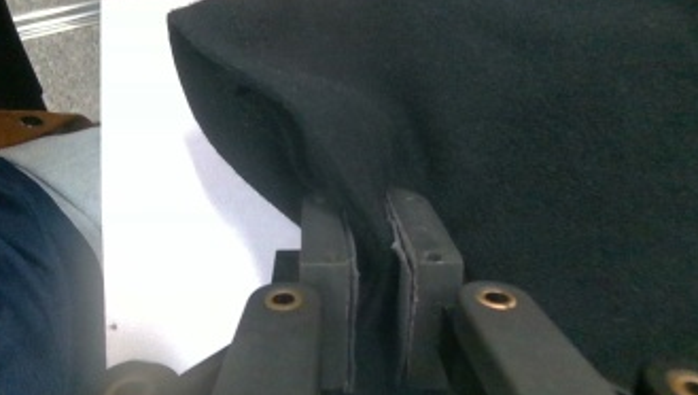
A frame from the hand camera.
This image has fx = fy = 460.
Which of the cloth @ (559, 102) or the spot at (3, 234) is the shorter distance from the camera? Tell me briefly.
Looks like the cloth @ (559, 102).

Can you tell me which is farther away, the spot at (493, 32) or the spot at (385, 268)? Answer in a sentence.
The spot at (493, 32) is deeper.

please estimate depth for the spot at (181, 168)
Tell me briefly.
About 14.8 cm.

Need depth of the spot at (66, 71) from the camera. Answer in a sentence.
Its depth is about 107.1 cm.

